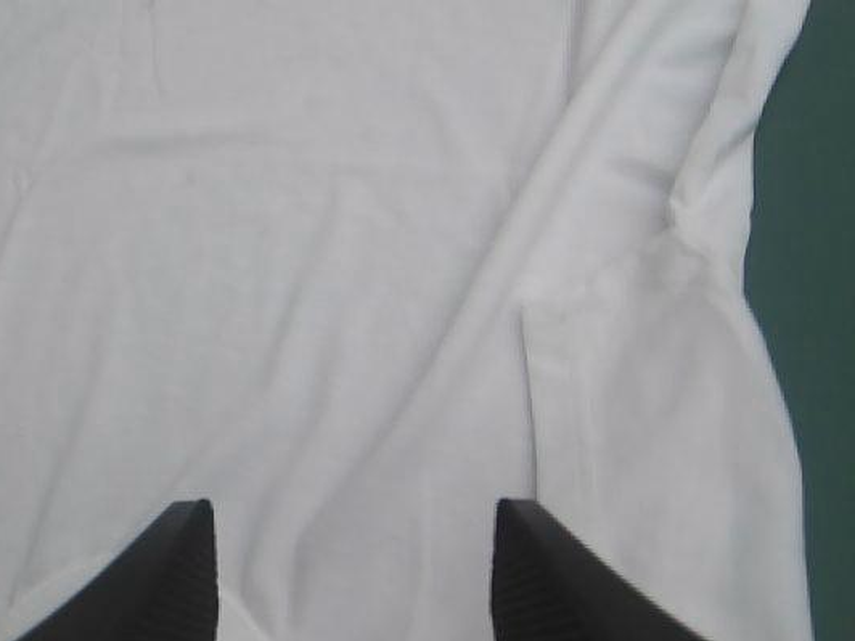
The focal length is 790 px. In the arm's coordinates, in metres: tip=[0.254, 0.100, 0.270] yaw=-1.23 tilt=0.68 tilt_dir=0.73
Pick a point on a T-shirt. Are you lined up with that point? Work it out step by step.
T-shirt: at (352, 272)
Where the gripper would land if it went straight down: (483, 560)
Gap right in the image ≈ -0.053 m
Gap up in the image ≈ 0.119 m
Image right, in the arm's axes = (cos(yaw), sin(yaw)) = (cos(-1.23), sin(-1.23)) = (0.334, -0.942)
Image up, in the arm's axes = (-sin(yaw), cos(yaw)) = (0.942, 0.334)
Move = gap right × image right + gap up × image up = -0.053 × (0.334, -0.942) + 0.119 × (0.942, 0.334) = (0.094, 0.090) m
New position = tip + move = (0.254, 0.100) + (0.094, 0.090) = (0.348, 0.190) m
Length of the move = √(0.094² + 0.090²) = 0.130 m
Lined up (within 0.02 m)? 0.130 ≥ 0.02, so no
